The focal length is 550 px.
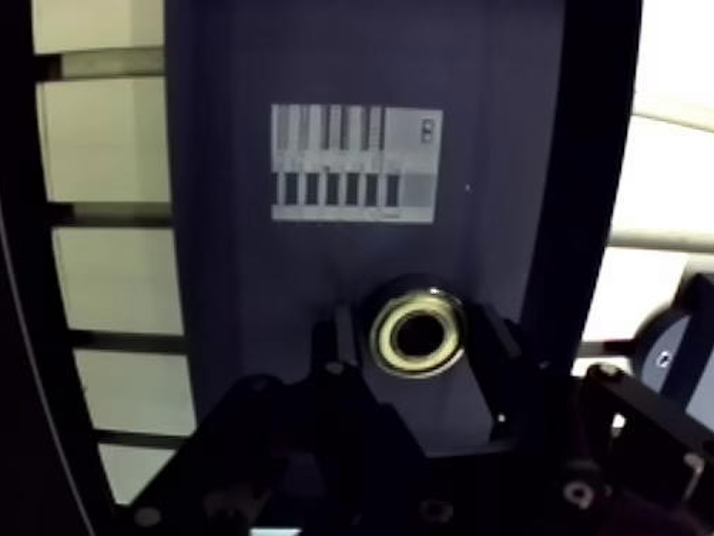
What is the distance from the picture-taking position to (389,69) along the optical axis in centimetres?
14.9

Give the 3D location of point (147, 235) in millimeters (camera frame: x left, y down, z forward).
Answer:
(68, -11, 170)

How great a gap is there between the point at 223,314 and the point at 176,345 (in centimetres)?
3.4

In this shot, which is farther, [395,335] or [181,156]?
[395,335]

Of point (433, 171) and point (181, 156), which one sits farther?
point (433, 171)

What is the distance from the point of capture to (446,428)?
0.21 metres

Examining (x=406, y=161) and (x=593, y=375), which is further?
(x=406, y=161)

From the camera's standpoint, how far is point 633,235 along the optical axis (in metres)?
0.19

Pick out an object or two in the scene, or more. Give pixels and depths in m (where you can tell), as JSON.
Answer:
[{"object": "silver ring bearing", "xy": [419, 331]}, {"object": "white striped label", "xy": [357, 163], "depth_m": 0.159}, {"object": "dark blue tray", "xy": [233, 214], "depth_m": 0.162}]

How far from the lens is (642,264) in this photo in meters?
0.19

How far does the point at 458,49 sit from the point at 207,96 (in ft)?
0.24

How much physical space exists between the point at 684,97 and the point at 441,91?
0.315ft

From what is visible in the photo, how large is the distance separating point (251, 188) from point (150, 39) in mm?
55

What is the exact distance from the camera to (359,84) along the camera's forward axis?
0.15 meters

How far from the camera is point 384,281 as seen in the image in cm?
17.8

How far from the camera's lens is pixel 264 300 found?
17.6cm

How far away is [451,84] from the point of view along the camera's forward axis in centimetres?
15.2

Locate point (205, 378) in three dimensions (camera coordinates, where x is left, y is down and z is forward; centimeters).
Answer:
(4.7, 3.5, 16.4)
